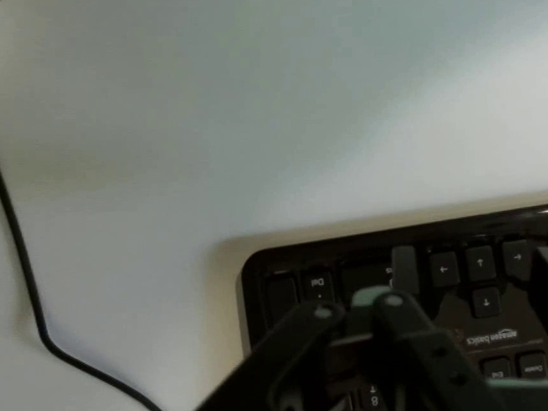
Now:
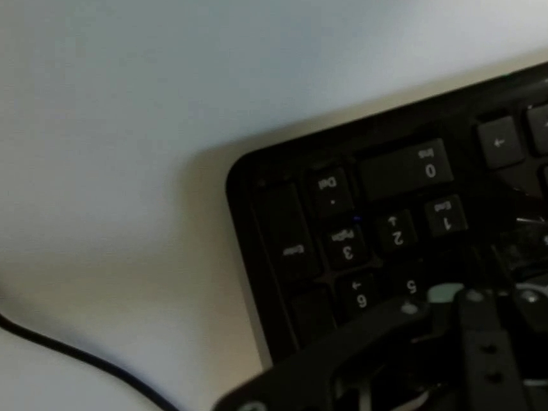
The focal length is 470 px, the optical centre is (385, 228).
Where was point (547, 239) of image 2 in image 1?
[468, 340]
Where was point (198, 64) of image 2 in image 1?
[231, 176]
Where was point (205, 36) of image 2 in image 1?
[240, 157]
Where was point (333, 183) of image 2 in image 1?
[321, 282]
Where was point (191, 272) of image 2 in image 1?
[205, 327]
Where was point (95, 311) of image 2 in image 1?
[127, 348]
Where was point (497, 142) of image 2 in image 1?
[442, 269]
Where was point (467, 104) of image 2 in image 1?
[424, 237]
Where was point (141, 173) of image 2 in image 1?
[177, 250]
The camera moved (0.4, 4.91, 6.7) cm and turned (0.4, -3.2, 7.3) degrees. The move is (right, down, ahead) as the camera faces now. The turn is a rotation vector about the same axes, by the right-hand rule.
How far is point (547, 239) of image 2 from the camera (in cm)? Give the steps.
Same point in image 1: (468, 340)
Lens distortion: small
With the camera's turn undone = (468, 340) rotated by (-0.4, 3.2, -7.3) degrees = (509, 332)
Shift in y = 332 - 239 = 93 px
Pixels from centre = 332 - 228 = 104 px
Depth = (focal length × move down - pixels from centre × move ahead) / shift = (470 × 4.91 - 104 × 6.7) / 93 = (2307.7 - 696.8) / 93 = 1610.9 / 93 = 17.3 cm
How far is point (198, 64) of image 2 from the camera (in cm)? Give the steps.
Same point in image 1: (231, 176)
Lens distortion: small
With the camera's turn undone = (231, 176) rotated by (-0.4, 3.2, -7.3) degrees = (255, 198)
Shift in y = 198 - 64 = 134 px
Pixels from centre = 198 - 228 = -30 px
Depth = (focal length × move down - pixels from centre × move ahead) / shift = (470 × 4.91 - (-30) × 6.7) / 134 = (2307.7 - (-201)) / 134 = 2508.7 / 134 = 18.7 cm
